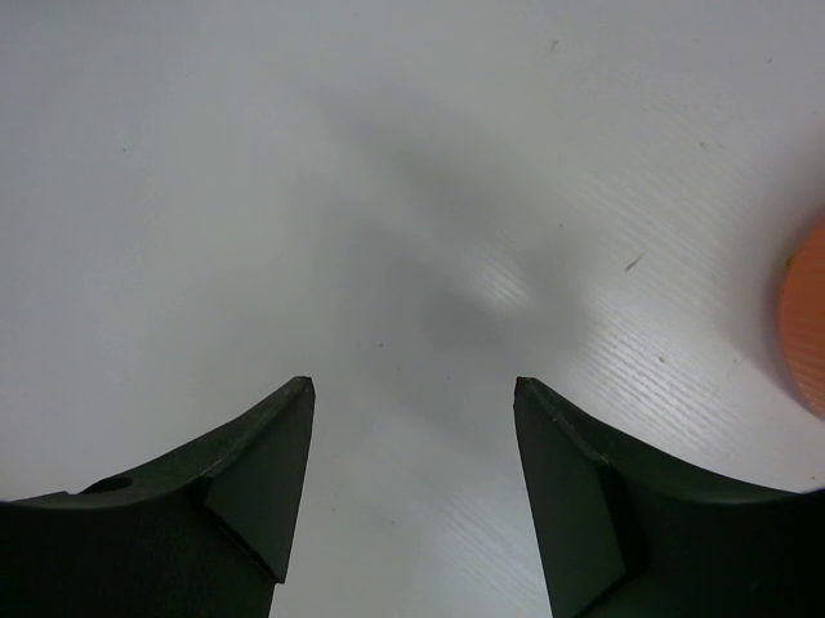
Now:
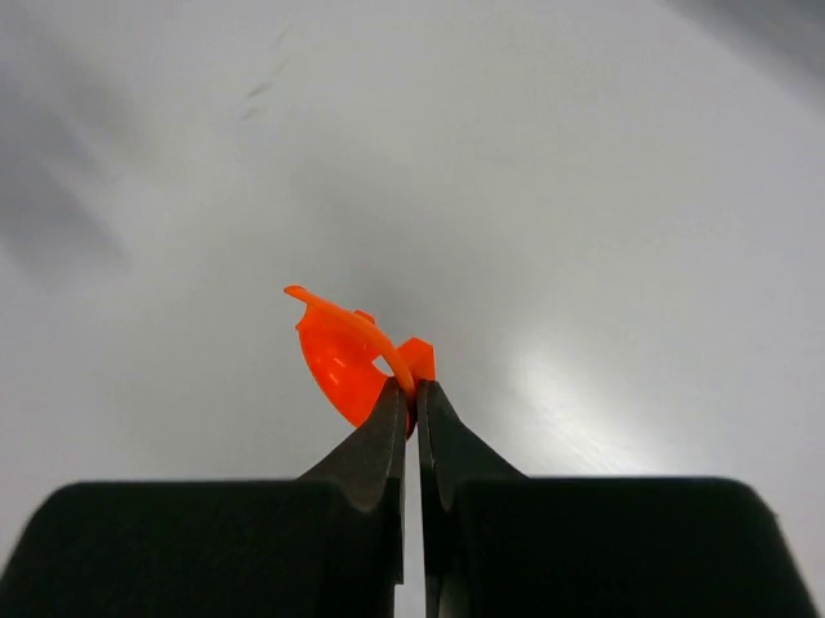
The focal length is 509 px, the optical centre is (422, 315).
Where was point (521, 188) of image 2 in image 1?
out of view
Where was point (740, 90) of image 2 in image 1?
out of view
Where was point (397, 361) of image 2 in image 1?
moved
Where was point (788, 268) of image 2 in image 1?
out of view
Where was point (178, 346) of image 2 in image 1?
[26, 117]
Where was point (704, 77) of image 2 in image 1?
out of view
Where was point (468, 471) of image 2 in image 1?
on the gripper
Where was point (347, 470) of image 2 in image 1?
on the gripper
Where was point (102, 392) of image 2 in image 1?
out of view
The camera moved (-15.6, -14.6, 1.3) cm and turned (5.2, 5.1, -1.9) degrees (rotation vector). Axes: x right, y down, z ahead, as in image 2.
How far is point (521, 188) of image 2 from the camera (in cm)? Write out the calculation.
In image 1: out of view, so can't triangulate
Depth ≈ 31.6 cm
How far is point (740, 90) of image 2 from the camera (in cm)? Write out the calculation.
In image 1: out of view, so can't triangulate
Depth ≈ 30.0 cm
